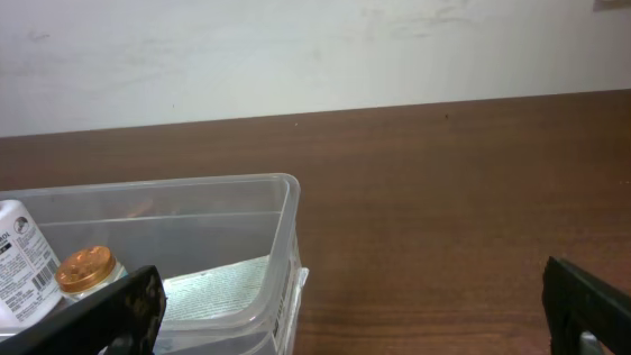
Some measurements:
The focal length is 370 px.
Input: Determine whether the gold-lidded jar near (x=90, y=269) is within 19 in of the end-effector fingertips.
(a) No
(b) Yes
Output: (b)
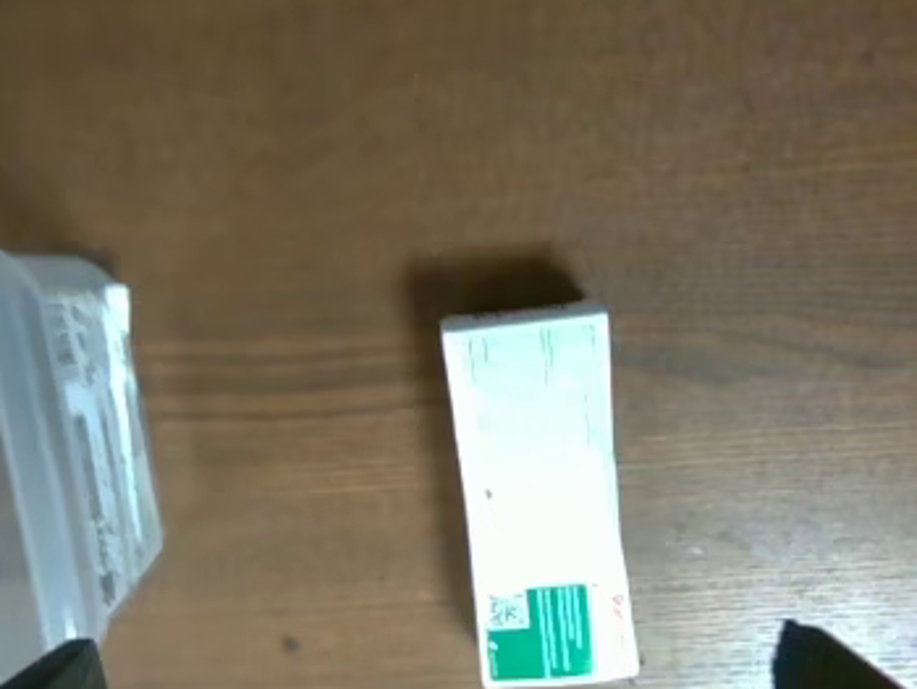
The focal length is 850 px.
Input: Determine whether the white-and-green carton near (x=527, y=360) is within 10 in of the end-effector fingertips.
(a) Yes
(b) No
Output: (a)
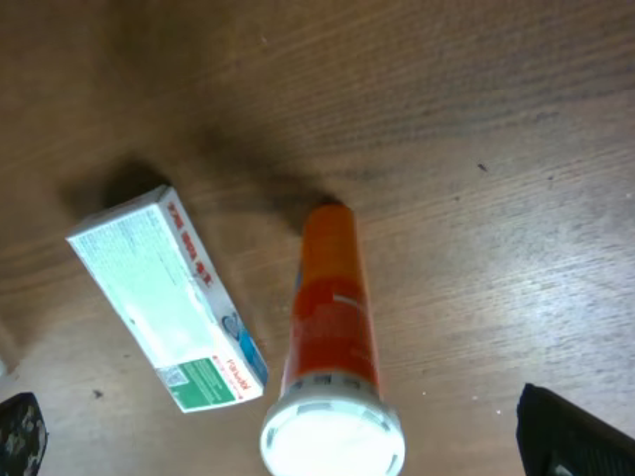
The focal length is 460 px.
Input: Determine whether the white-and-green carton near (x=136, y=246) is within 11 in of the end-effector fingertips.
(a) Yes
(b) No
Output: (a)
